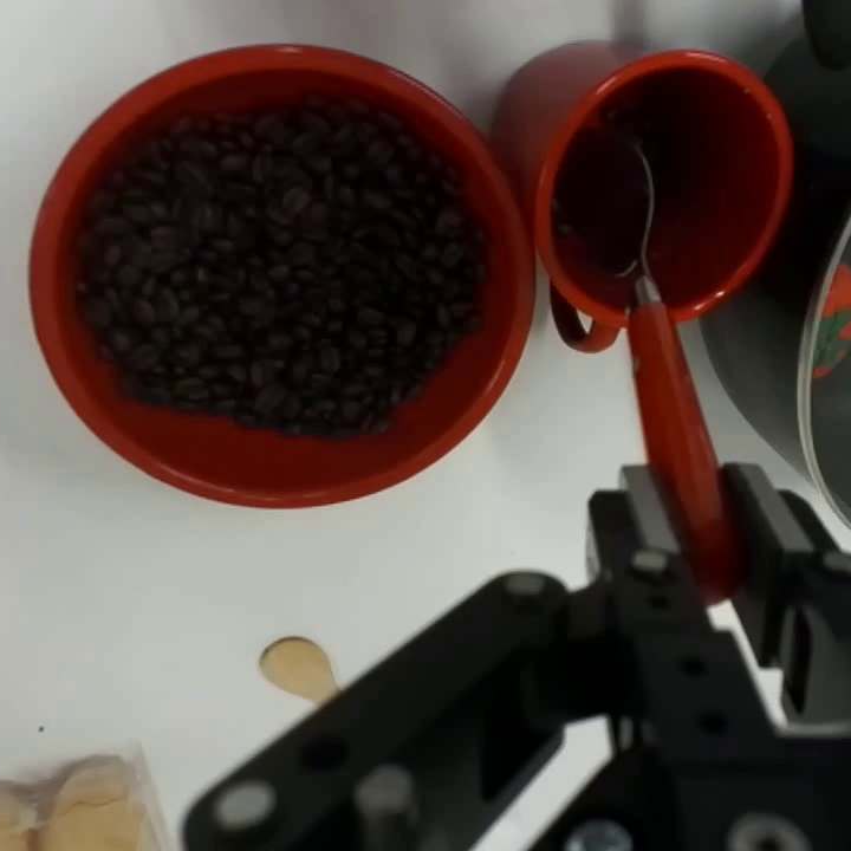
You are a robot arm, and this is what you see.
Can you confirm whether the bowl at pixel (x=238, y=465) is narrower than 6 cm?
No.
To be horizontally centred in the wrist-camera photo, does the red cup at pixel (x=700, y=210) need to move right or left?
Left.
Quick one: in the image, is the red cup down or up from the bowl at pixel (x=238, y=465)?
Up.
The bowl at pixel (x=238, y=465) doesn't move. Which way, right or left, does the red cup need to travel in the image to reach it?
Left.
